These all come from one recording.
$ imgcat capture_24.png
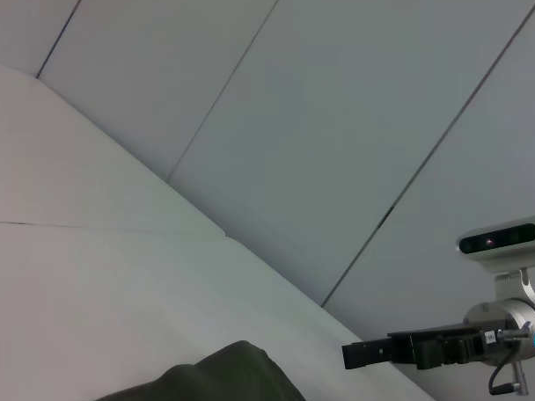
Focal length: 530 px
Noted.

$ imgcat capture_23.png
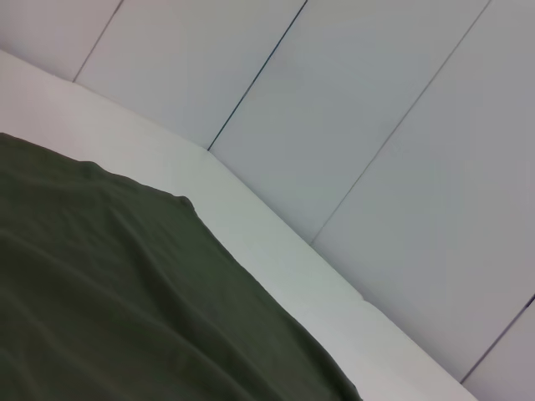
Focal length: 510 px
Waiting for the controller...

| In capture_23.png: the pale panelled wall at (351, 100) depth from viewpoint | 111.6 cm |
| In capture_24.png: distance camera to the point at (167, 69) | 107.8 cm |
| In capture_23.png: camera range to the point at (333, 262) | 105.4 cm |
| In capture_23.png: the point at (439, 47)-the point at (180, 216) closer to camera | the point at (180, 216) |
